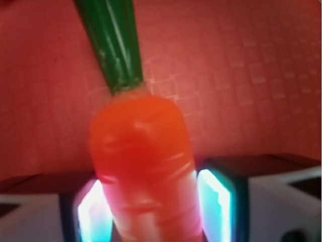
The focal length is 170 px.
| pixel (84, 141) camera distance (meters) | 0.077 |
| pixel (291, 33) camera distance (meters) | 0.081 |
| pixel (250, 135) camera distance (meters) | 0.079 |
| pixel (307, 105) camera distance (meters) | 0.081 |
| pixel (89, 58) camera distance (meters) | 0.077 |
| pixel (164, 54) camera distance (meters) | 0.077 |
